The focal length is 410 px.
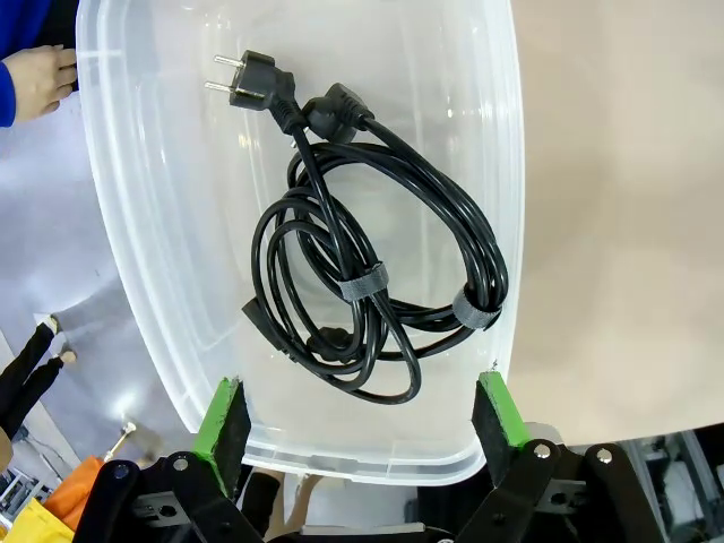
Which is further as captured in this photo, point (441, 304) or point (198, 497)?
point (441, 304)

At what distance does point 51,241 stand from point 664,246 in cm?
216.3

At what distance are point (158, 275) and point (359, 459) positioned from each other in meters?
0.175

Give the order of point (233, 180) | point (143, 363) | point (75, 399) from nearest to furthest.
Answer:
point (233, 180) → point (143, 363) → point (75, 399)

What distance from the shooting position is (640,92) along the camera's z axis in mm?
209

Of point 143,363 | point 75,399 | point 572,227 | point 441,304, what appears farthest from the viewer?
point 75,399

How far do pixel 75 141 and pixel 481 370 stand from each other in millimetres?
1706

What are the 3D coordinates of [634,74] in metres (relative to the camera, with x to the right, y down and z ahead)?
(0.182, -0.137, 0.205)

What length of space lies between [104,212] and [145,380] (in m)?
1.977

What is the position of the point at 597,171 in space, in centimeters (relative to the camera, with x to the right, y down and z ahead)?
(16.2, -7.4, 24.2)

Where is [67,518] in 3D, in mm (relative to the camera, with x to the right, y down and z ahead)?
(-1538, 1252, 1473)

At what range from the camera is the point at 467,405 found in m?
0.351

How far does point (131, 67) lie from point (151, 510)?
22.5cm

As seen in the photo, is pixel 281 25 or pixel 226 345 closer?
pixel 281 25

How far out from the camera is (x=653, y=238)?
25.1 centimetres

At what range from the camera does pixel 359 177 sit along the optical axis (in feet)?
0.892

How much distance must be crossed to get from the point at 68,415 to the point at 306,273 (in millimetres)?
3021

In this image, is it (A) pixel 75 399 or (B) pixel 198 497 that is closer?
(B) pixel 198 497

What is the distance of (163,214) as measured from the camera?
236mm

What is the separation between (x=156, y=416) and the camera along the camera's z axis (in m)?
1.971

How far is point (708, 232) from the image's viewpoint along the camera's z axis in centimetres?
23.7

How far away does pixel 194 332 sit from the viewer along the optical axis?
26.7 centimetres

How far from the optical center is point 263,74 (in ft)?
0.700
